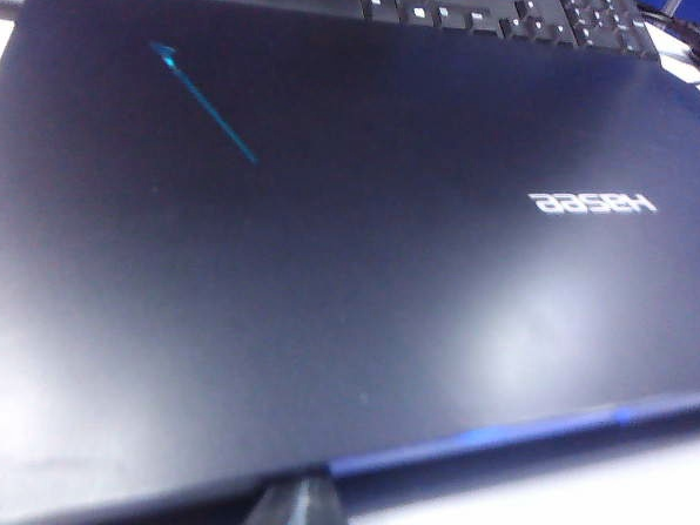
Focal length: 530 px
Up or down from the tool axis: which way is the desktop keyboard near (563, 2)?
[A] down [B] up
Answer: B
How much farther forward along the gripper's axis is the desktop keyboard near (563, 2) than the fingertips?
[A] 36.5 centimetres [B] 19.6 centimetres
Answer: A
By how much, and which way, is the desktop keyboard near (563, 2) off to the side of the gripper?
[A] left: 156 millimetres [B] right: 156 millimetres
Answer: B
